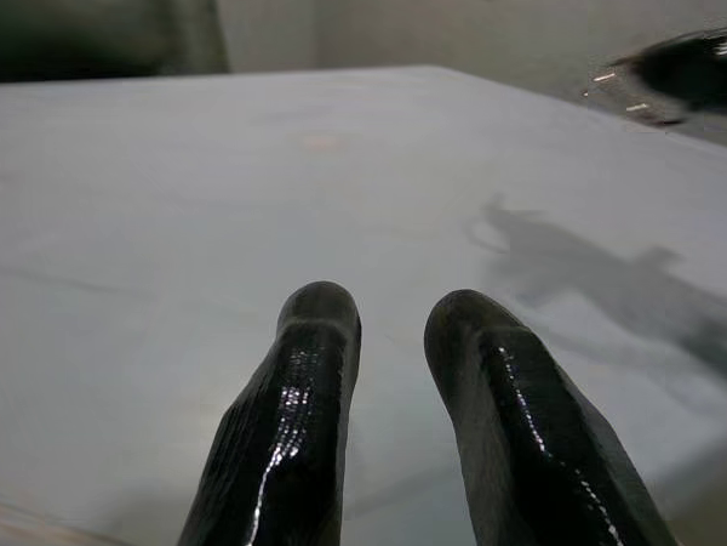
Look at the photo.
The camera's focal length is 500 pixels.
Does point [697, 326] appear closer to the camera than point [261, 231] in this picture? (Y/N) Y
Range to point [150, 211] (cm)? 33.6
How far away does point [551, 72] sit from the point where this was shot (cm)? 86.1
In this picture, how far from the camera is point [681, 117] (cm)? 21.6
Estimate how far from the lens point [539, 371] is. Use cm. 6.9
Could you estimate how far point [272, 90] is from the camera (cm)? 88.0
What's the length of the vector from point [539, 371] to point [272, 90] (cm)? 90.0
